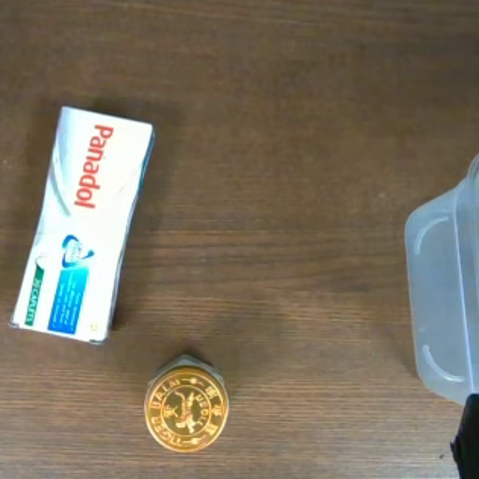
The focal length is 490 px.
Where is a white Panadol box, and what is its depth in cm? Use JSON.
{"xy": [103, 143], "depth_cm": 26.7}
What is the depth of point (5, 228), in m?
0.287
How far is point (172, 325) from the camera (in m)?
0.286
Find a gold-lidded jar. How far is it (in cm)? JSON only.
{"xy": [187, 400], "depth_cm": 23.1}
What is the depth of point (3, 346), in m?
0.279
